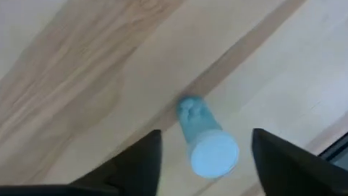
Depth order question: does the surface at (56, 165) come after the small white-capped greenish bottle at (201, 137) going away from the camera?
yes
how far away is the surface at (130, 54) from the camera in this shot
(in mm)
161 mm
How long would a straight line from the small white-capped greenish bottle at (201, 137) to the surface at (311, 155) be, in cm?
5.6 cm
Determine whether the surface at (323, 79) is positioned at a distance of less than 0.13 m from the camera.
no
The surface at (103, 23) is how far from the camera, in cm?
15.2 cm
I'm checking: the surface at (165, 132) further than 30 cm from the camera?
no
